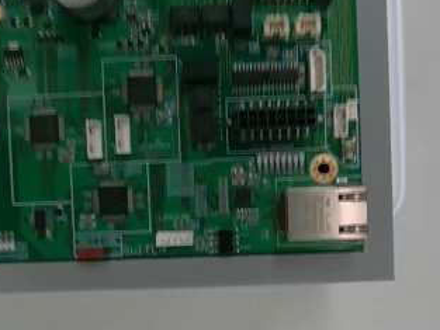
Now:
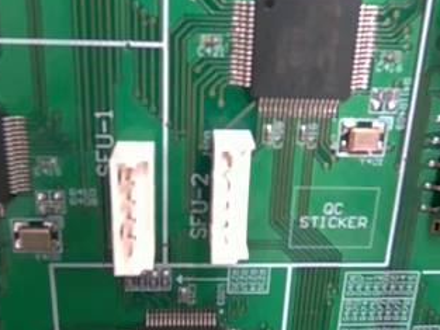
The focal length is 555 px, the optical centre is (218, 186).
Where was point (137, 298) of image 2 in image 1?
[97, 176]
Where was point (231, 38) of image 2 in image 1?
[121, 90]
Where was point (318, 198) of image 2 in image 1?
[153, 137]
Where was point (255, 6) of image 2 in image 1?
[127, 80]
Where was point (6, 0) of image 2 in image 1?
[61, 84]
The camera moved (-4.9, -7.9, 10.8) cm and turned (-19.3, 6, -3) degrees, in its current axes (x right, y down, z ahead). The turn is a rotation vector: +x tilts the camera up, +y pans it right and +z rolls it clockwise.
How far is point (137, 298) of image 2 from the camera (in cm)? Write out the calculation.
In image 1: (97, 176)
Lens distortion: small
Without the rotation = (97, 176) rotated by (19.3, -6, 3) degrees = (29, -32)
Shift in y = -32 - 298 = -330 px
Pixels from centre = -32 - 186 = -218 px
Depth = (focal length * move down - pixels from centre * move ahead) / shift = (555 * (-7.9) - (-218) * 10.8) / (-330) = (-4384.5 - (-2354.4)) / (-330) = -2030.1 / (-330) = 6.2 cm
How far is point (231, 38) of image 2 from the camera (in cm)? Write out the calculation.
In image 1: (121, 90)
Lens distortion: small
Without the rotation = (121, 90) rotated by (19.3, -6, 3) degrees = (54, -137)
Shift in x = 54 - 231 = -177 px
Pixels from centre = 54 - 218 = -164 px
Depth = (focal length * move right - pixels from centre * move ahead) / shift = (555 * (-4.9) - (-164) * 10.8) / (-177) = (-2719.5 - (-1771.2)) / (-177) = -948.3 / (-177) = 5.4 cm
